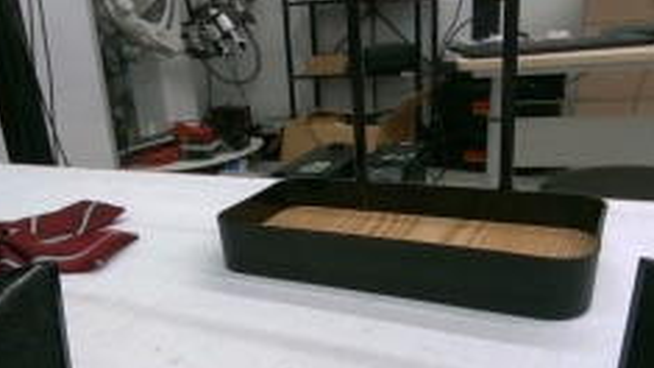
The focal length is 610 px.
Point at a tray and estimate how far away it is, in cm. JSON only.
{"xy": [388, 255], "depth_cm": 29.3}
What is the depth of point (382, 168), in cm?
182.7
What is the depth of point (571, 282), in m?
0.256
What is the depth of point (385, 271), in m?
0.297
